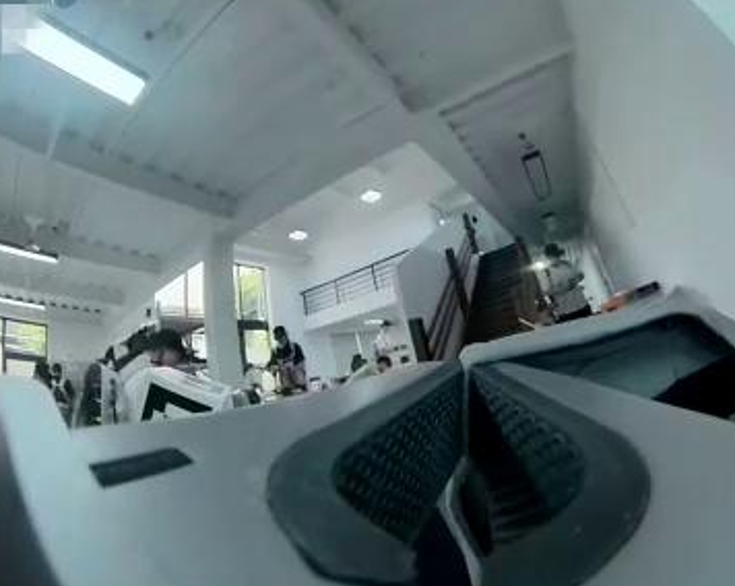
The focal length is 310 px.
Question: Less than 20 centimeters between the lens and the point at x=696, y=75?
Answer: no

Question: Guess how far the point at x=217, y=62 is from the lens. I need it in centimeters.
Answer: About 154.5 centimeters.

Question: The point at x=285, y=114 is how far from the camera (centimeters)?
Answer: I'd estimate 206.6 centimeters.

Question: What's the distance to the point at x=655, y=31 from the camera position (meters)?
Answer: The point at x=655, y=31 sits about 0.498 meters away.

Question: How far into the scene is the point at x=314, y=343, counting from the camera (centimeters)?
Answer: About 901.8 centimeters from the camera.

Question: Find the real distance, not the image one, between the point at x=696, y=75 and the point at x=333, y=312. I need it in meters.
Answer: It comes to 8.287 meters.

